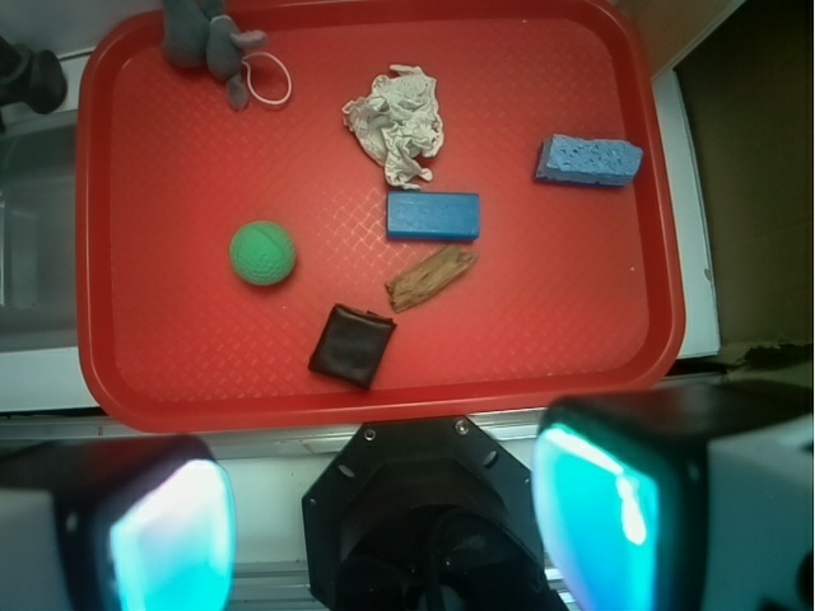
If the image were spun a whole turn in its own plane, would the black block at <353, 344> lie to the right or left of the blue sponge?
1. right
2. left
2. left
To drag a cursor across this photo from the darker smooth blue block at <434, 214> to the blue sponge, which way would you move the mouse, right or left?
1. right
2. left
1. right
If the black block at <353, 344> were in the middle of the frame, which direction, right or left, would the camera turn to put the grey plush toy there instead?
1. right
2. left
2. left
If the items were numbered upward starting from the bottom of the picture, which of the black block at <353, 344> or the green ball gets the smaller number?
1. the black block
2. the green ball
1. the black block
